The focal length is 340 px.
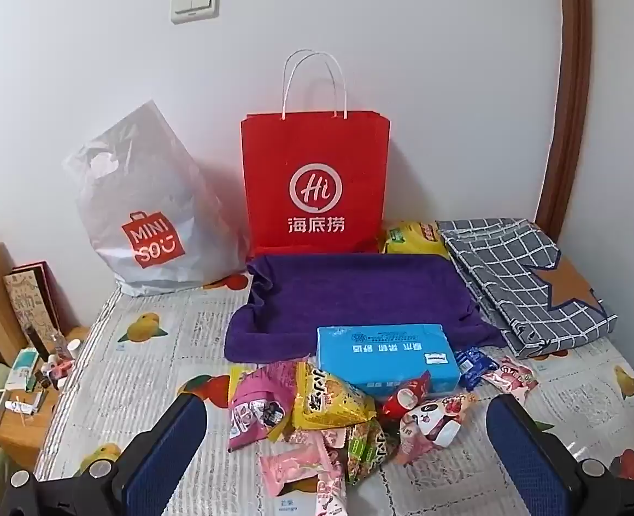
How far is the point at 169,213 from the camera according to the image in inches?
18.70

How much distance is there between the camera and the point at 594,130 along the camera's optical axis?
20.51 inches

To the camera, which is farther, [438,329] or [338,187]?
[338,187]

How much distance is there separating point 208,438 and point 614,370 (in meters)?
0.592

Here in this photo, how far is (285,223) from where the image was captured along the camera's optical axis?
566 mm

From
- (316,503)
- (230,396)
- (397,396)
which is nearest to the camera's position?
(316,503)

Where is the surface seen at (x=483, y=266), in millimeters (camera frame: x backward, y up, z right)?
(-515, -8, 277)

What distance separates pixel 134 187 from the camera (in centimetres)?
43.0

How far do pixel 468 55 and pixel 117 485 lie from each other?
29.90 inches

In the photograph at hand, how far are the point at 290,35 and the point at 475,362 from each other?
609 mm

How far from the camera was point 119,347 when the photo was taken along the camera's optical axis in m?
0.434

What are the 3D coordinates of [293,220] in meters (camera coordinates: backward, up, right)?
(-0.564, 0.064, -0.040)

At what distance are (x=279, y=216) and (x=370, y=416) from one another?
1.223 ft

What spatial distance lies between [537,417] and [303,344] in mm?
315

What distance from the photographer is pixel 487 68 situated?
0.556 m

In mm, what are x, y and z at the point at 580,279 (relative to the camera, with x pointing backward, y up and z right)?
(-499, -25, 502)

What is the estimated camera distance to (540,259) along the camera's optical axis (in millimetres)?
568

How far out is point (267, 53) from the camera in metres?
0.526

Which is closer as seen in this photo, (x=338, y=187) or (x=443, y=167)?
(x=338, y=187)

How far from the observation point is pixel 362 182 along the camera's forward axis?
532mm

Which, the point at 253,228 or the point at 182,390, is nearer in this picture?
the point at 182,390

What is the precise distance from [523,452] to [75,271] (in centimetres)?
89.7

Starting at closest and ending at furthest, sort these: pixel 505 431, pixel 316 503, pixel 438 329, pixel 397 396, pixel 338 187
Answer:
pixel 505 431 → pixel 316 503 → pixel 397 396 → pixel 438 329 → pixel 338 187
